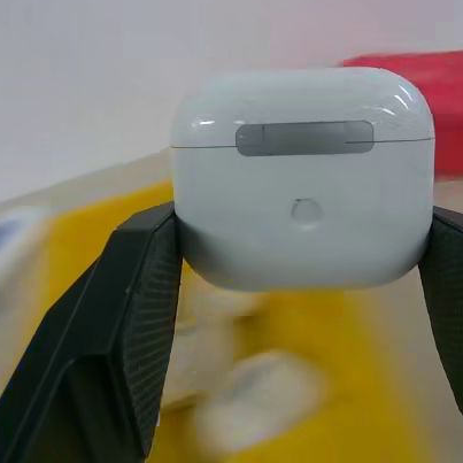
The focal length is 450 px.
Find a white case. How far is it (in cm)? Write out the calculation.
Pixel: (302, 177)
Opposite edges: (174, 183), (433, 175)
Size in pixels = √((433 − 174)² + (183 − 175)²) = 259 px
Actual size ≈ 5.1 cm
Distance = focal length × actual size / size in pixels = 450 × 5.1 / 259 = 8.9 cm
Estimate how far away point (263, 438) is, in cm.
18.5
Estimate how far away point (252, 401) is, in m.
0.198
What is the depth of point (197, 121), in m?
0.087
